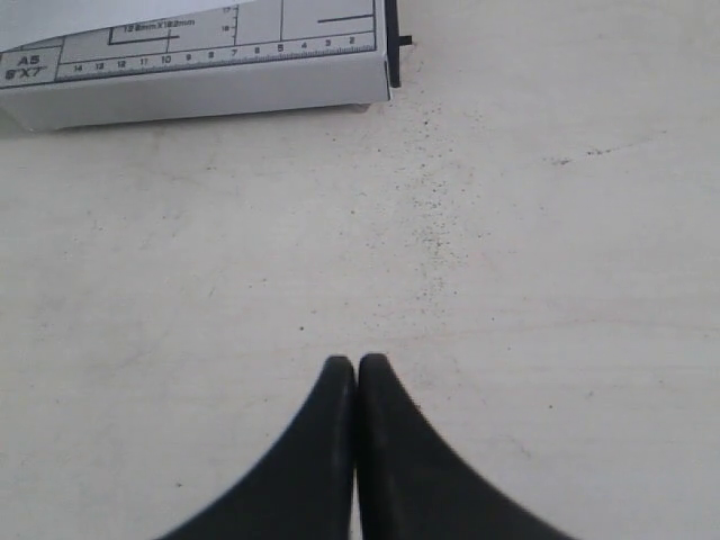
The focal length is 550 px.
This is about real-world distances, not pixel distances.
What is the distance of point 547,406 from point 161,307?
0.510 ft

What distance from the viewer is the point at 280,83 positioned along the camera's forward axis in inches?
9.11

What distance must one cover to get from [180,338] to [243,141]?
9.2 centimetres

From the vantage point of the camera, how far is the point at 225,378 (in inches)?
8.53

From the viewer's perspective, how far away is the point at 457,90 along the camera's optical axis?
0.248 m

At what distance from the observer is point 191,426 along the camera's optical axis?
21.2 centimetres

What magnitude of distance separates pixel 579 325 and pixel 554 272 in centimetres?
2.2

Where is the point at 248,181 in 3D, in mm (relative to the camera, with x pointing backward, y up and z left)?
(-246, 29, 49)

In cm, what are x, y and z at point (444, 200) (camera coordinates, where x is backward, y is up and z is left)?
(-23.0, 1.9, -3.6)

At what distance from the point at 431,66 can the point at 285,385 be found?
6.06 inches

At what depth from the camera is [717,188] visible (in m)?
0.217

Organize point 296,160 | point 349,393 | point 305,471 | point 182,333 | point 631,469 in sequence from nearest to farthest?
point 305,471, point 349,393, point 631,469, point 182,333, point 296,160

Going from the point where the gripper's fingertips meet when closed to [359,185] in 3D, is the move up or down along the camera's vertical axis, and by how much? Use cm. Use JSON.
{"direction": "up", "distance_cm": 5.8}

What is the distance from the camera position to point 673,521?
18.1 centimetres

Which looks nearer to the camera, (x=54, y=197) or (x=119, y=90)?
(x=119, y=90)

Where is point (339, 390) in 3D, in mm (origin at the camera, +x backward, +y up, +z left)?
(-98, -25, 3)

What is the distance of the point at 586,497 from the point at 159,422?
0.156m

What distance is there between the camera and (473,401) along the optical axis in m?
0.202

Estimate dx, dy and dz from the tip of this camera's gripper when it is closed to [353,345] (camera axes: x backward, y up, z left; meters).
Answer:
(-0.094, -0.007, 0.001)

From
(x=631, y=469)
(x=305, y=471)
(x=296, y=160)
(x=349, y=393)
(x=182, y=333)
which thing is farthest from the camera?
(x=296, y=160)

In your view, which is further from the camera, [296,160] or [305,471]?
[296,160]

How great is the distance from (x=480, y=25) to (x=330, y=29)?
77 mm

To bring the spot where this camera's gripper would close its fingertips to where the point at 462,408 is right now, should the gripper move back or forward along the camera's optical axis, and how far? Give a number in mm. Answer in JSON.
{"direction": "forward", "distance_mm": 81}

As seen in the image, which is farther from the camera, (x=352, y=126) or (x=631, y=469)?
(x=352, y=126)

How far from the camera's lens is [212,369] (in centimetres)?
21.9

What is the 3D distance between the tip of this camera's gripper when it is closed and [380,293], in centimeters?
10.2

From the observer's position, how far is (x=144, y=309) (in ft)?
0.759
